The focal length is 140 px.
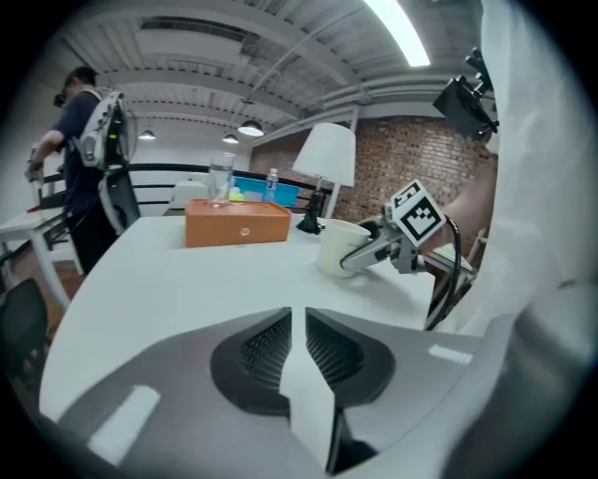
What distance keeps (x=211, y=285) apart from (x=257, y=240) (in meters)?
0.17

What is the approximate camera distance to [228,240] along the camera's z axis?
29.2 centimetres

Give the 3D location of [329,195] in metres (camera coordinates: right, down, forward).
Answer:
(0.578, -0.809, 2.600)

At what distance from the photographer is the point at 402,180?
166.3 centimetres

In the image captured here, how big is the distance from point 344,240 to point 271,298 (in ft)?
0.50

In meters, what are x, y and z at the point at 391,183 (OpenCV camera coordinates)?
(1.373, -0.791, 1.789)

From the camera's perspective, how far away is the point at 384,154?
180.7 cm

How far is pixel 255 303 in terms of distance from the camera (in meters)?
0.17

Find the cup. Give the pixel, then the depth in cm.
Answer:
(338, 245), 24.8 cm

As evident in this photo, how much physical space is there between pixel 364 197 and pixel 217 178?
7.631 ft

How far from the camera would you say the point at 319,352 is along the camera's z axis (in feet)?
0.28

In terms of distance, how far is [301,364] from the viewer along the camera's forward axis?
111 mm

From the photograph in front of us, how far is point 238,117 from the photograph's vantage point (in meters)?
3.75

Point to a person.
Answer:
(84, 159)

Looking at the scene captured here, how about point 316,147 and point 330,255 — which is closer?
point 330,255

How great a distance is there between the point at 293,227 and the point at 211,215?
313 millimetres

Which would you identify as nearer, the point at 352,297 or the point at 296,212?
the point at 352,297

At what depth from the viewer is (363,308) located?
0.659 feet

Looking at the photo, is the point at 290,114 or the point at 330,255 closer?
the point at 330,255
